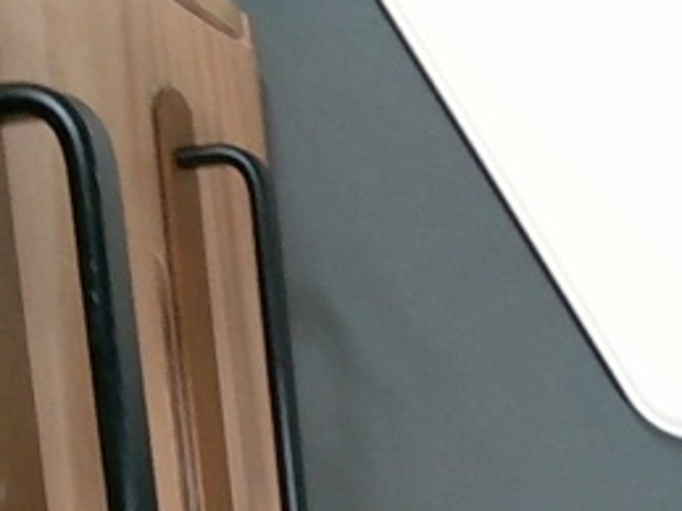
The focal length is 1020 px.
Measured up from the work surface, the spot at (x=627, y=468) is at 0.0 inches.
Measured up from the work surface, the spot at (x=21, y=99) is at 10.5 inches.
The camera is 18.3 inches above the work surface.
